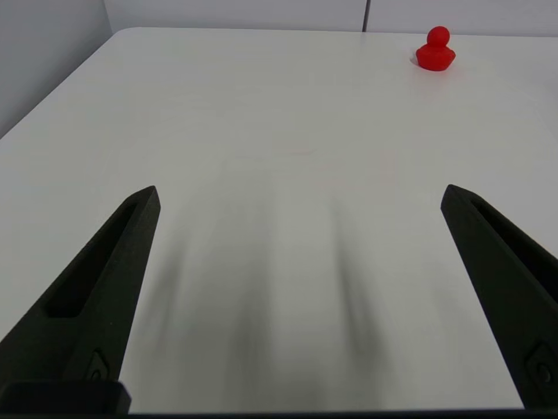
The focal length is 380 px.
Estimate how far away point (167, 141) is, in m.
0.338
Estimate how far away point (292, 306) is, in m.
0.211
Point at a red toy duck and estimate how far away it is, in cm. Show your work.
Pixel: (436, 56)
Endpoints: (426, 43), (453, 60)
Size in pixels = √((453 - 426)² + (60 - 43)²) = 32 px
Physical size ≈ 3.8 cm
Distance = focal length · physical size / size in pixels = 380 · 3.8 / 32 = 45.1 cm
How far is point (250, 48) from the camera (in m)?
0.519
